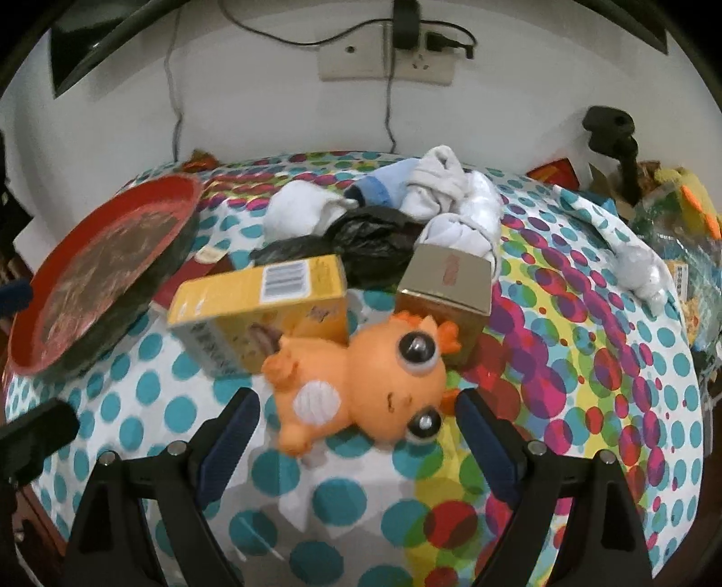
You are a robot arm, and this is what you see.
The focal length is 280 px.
depth of point (x=476, y=471)
[cm] Leave out the unit. Answer: 10.9
If you measured straight from point (x=209, y=512) to point (x=219, y=533) with a ruler, what would you get, in cm? Leave out the unit. Answer: 1.2
Which would the camera see as farther away: point (x=528, y=338) or point (x=325, y=384)? Answer: point (x=528, y=338)
farther from camera: point (x=219, y=533) or point (x=257, y=376)? Answer: point (x=257, y=376)
Who is nearer to the camera, point (x=209, y=512) or point (x=158, y=219)? Answer: point (x=209, y=512)
